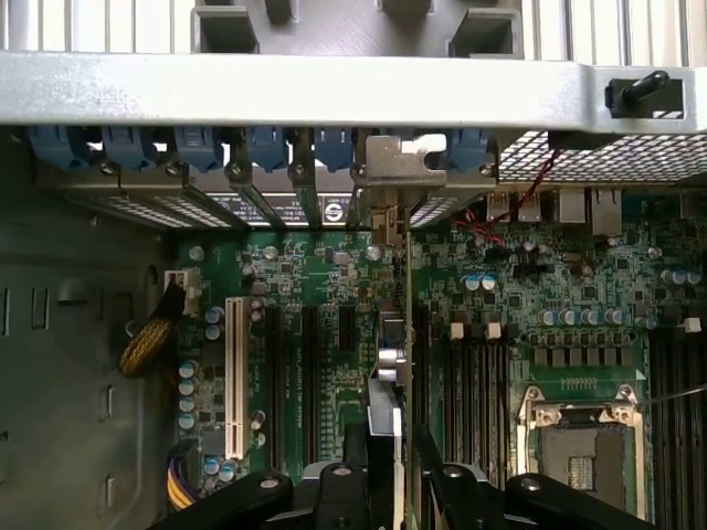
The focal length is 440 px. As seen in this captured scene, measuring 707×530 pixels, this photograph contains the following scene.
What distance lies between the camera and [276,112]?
0.324 feet

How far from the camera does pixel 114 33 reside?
0.897ft

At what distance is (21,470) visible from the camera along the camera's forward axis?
133 mm

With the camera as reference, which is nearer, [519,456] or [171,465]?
[171,465]

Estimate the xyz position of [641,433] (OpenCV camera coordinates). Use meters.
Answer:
(0.170, 0.096, 0.253)

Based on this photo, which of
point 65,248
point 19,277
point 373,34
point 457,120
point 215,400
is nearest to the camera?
point 457,120

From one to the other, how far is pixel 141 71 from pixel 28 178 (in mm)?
68

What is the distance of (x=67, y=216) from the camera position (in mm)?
155

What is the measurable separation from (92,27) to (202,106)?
0.249m

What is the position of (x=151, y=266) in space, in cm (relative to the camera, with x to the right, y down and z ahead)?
(-10.6, -0.2, 22.9)

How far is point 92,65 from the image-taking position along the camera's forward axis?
9.6 centimetres

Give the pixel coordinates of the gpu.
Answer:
(408, 320)

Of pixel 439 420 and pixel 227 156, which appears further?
pixel 439 420

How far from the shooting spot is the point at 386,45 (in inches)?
10.76

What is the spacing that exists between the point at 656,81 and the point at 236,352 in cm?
20.9

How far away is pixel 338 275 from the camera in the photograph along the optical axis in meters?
0.251

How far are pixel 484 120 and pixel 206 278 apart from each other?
18.9cm

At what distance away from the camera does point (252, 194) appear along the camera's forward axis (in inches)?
6.17
